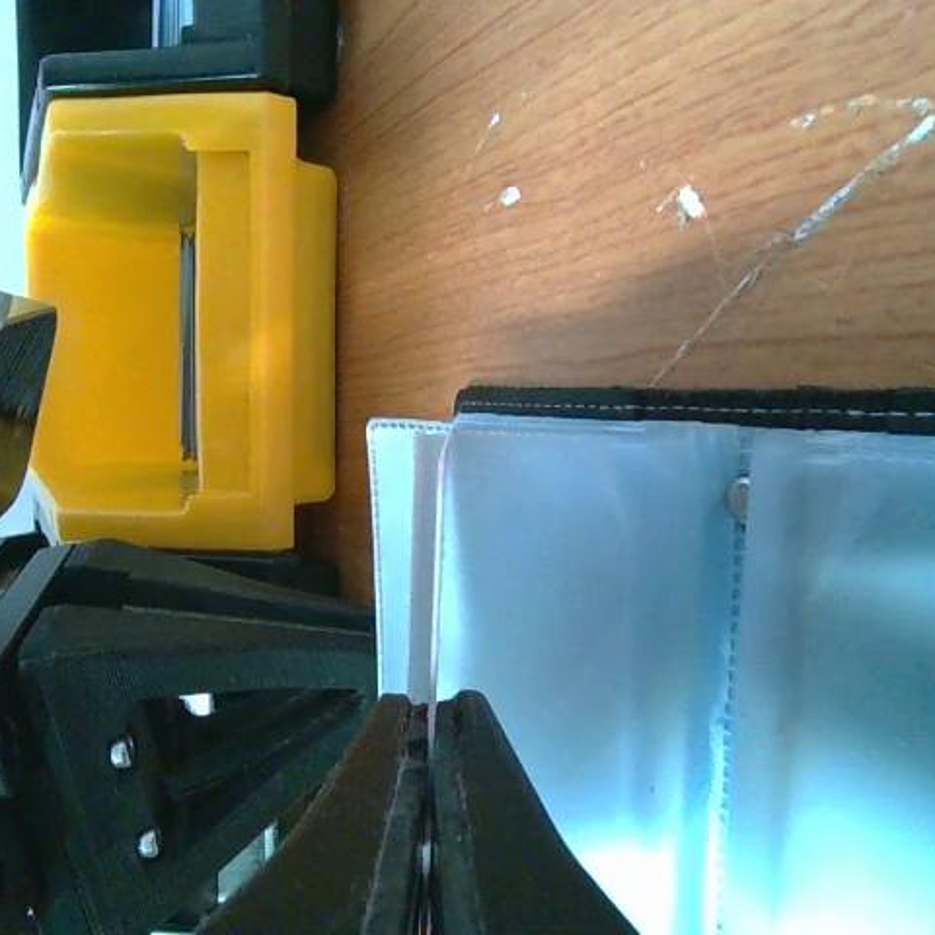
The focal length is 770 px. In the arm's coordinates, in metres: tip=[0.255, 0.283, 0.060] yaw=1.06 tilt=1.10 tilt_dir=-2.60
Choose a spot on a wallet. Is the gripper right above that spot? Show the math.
Wallet: pixel (747, 618)
Going straight down, the gripper lands at: (638, 680)
Gap right in the image ≈ 0.014 m
Gap up in the image ≈ 0.011 m
Image right, in the arm's axes = (cos(yaw), sin(yaw)) = (cos(1.06), sin(1.06)) = (0.489, 0.872)
Image up, in the arm's axes = (-sin(yaw), cos(yaw)) = (-0.872, 0.489)
Move = gap right * image right + gap up * image up = 0.014 * (0.489, 0.872) + 0.011 * (-0.872, 0.489) = (-0.003, 0.018) m
Goal = tip + move = (0.255, 0.283) + (-0.003, 0.018) = (0.252, 0.301) m
Distance to move = sqrt((-0.003)^2 + 0.018^2) = 0.018 m
Lined up (within 0.02 m)? 0.018 < 0.02, so yes
